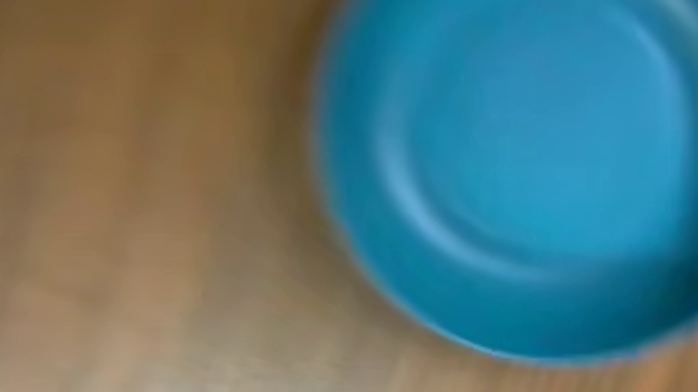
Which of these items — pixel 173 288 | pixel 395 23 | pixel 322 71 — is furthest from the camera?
pixel 173 288

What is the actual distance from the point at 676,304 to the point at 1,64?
352 mm

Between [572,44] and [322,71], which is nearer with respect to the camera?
[572,44]

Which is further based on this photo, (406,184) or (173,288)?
(173,288)

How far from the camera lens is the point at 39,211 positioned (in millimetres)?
392

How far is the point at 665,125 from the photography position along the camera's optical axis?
331 mm

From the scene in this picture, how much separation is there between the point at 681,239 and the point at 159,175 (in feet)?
0.83

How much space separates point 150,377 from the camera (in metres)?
0.40

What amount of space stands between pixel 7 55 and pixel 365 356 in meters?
0.24

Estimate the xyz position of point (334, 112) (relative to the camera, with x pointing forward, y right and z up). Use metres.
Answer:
(0.329, -0.007, 0.038)

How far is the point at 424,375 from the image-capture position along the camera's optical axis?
0.37m

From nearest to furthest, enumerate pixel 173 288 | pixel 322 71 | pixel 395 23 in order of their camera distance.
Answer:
pixel 395 23 → pixel 322 71 → pixel 173 288

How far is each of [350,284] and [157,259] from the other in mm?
103

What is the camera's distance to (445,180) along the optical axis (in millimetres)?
348

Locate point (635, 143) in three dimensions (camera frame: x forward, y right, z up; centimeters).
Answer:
(33.4, 13.0, 2.4)

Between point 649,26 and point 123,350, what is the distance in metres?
0.31

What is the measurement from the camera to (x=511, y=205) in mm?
346

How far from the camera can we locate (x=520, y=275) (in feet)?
1.14

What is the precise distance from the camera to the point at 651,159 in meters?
0.33

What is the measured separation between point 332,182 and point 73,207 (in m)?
0.15

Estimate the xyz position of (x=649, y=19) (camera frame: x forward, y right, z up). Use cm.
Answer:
(32.3, 13.2, 7.8)

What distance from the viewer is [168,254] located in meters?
0.38
